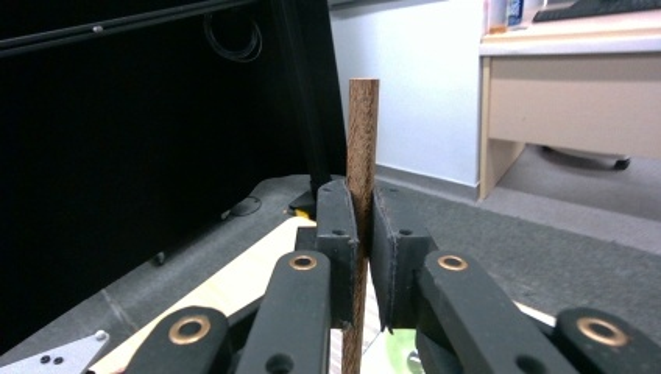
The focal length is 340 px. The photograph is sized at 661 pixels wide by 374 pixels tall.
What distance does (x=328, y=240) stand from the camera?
0.077 m

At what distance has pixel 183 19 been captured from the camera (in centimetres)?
135.1

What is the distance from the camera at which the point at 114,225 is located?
4.599ft

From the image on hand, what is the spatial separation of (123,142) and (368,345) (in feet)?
4.279

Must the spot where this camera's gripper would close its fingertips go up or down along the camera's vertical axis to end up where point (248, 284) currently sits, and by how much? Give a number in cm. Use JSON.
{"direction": "down", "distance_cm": 16.2}

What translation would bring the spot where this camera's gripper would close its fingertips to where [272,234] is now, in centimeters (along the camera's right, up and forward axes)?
(-12.7, -9.1, 58.2)

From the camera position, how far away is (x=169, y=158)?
1.494 meters

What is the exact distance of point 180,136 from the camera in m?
1.502

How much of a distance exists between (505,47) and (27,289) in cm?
196.3

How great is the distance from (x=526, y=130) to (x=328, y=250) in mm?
1495

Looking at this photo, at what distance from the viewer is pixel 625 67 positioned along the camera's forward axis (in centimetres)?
103.2

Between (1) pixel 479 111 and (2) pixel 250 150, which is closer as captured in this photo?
(1) pixel 479 111

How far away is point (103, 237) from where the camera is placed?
138.2cm

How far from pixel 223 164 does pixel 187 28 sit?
2.071 feet

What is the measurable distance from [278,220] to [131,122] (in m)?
0.801

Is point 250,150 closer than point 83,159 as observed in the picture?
No

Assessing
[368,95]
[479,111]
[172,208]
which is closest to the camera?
[368,95]

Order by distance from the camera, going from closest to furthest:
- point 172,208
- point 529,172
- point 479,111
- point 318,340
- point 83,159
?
point 318,340 → point 83,159 → point 479,111 → point 172,208 → point 529,172

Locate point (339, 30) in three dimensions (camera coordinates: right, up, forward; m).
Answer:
(0.047, 0.793, 1.710)

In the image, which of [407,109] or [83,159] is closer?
[83,159]

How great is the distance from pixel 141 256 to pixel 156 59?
0.859m

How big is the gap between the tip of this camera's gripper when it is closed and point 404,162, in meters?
1.783

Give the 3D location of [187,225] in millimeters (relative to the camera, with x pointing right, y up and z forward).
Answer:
(-697, -189, 1662)

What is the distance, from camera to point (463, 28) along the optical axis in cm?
130.0

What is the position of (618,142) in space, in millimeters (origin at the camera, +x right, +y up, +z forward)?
(985, 151, 1147)

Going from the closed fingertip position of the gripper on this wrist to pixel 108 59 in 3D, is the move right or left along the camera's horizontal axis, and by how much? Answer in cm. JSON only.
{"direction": "left", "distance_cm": 80.8}

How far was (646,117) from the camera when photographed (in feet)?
3.495
